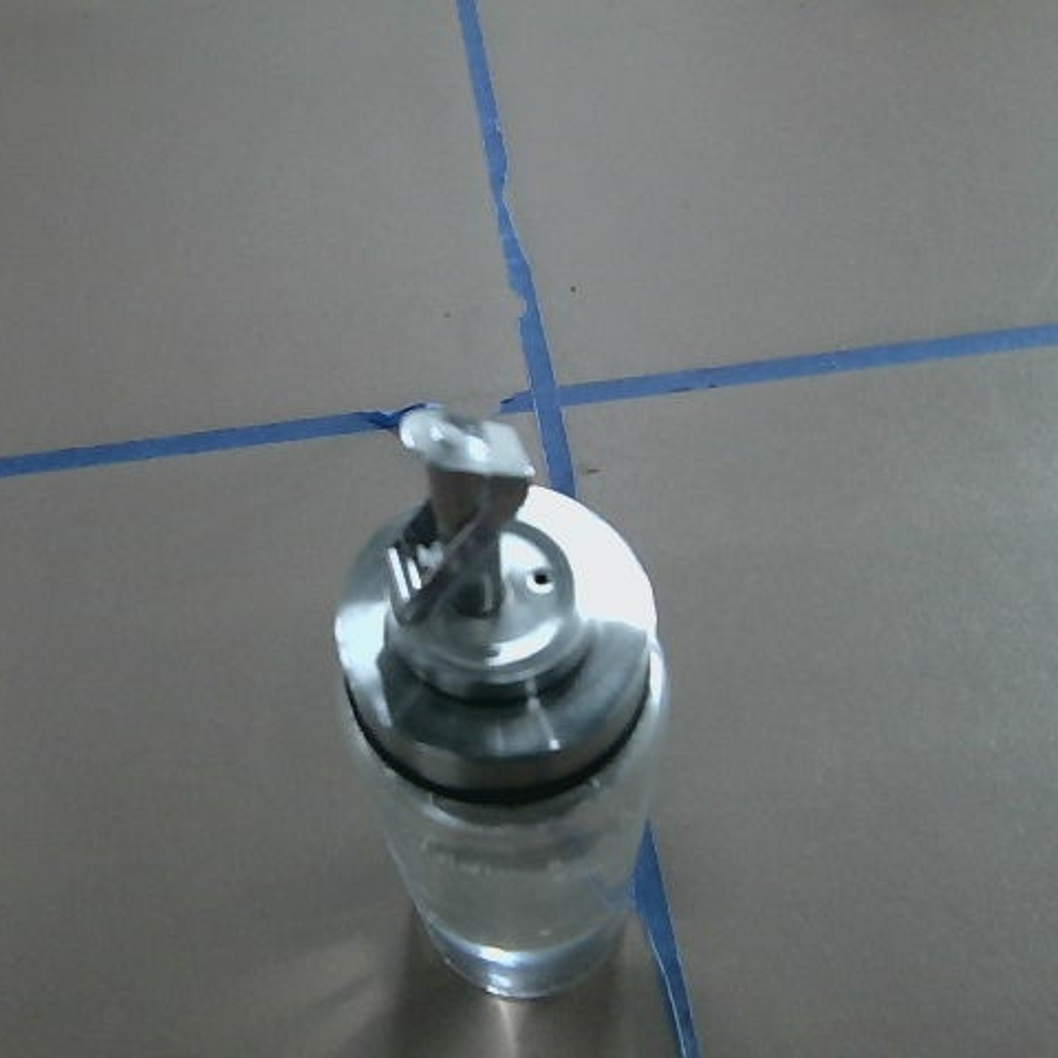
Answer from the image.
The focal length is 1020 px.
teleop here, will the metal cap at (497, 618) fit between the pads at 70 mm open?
Yes.
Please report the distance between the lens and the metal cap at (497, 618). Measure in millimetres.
The range from the camera to the metal cap at (497, 618) is 154 mm.
